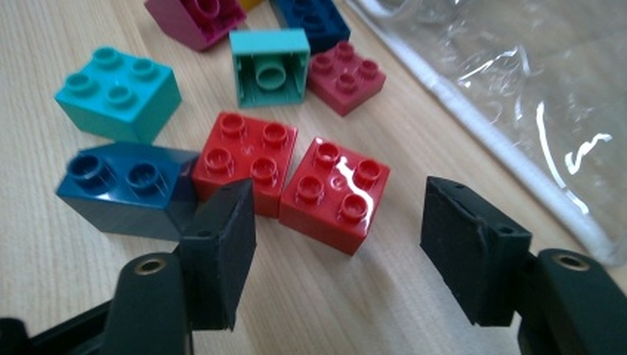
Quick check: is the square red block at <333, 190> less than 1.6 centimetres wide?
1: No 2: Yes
1
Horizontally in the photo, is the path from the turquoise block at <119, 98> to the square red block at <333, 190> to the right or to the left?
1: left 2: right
2
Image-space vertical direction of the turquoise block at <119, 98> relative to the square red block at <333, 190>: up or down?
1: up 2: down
1
